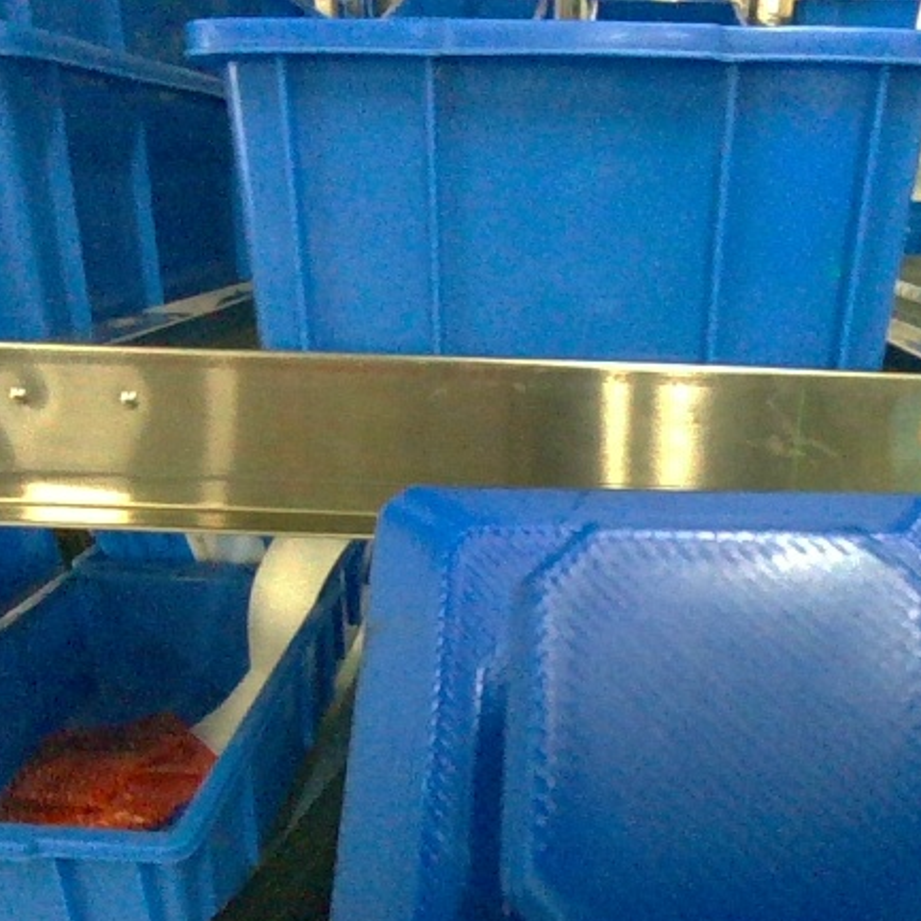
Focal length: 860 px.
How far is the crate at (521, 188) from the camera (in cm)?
39.2
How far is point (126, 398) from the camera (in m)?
0.404
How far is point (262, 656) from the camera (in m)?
1.034
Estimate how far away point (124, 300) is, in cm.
50.5
